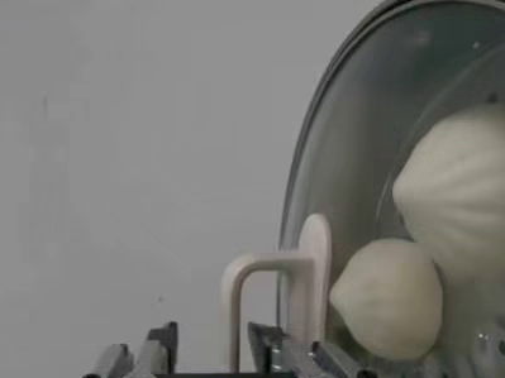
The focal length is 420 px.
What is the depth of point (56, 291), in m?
0.492
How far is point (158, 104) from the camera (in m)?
0.465
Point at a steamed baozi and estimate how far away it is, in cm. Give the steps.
Position in the image: (386, 291)
Endpoints: (360, 249), (426, 351)
Size in the image = √((426 − 360)² + (351 − 249)²) = 121 px
Actual size ≈ 7.0 cm
Depth = focal length × actual size ÷ size in the image = 420 × 7.0 ÷ 121 = 24.3 cm
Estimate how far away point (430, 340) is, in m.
0.239
